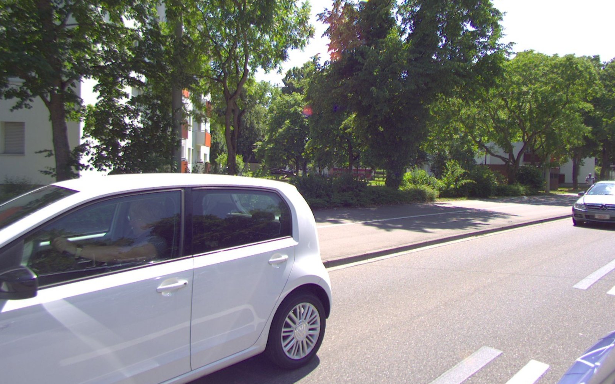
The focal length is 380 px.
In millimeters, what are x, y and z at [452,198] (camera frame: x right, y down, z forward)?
(7316, 284, 19655)

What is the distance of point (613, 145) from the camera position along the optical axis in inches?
1612

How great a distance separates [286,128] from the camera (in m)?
49.6

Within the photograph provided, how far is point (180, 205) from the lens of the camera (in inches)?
99.5

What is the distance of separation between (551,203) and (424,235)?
1407 centimetres

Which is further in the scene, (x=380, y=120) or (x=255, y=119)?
(x=255, y=119)

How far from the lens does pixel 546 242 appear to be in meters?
8.88

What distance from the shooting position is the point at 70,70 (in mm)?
7582

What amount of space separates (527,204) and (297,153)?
111 ft

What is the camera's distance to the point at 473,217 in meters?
12.6

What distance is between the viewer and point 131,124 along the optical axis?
10.2m

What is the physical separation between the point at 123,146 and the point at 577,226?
44.8ft

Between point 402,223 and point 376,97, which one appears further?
point 376,97

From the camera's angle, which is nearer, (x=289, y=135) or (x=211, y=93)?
(x=211, y=93)

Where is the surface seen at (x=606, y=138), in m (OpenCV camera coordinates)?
(31.60, -5.50, 41.69)

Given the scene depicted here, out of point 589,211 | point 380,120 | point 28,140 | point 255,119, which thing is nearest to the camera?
point 589,211

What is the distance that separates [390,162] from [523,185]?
45.2 feet

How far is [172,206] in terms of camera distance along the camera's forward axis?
8.28 feet

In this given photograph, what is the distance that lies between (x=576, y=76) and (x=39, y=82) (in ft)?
87.2

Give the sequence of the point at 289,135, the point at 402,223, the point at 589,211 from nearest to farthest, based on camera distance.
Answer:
the point at 402,223 → the point at 589,211 → the point at 289,135

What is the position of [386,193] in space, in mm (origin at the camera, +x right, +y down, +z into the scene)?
(3238, 46, 15763)

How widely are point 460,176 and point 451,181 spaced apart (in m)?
0.56

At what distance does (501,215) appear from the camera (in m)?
13.6
